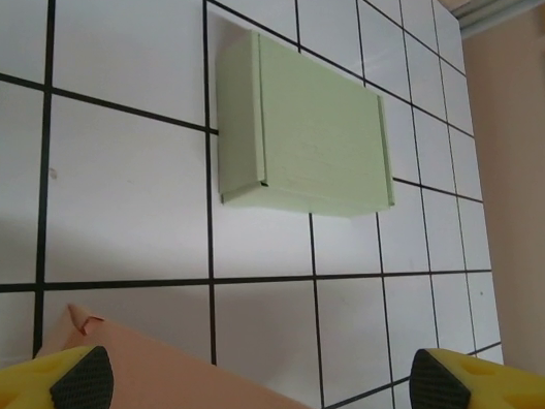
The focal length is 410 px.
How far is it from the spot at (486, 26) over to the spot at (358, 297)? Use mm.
roughly 570 mm
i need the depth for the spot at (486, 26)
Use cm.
roughly 69 cm
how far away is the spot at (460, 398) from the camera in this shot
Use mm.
roughly 72 mm
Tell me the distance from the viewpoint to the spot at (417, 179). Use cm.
roughly 48 cm
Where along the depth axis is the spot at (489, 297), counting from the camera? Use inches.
roughly 22 in
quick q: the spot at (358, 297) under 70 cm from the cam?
yes
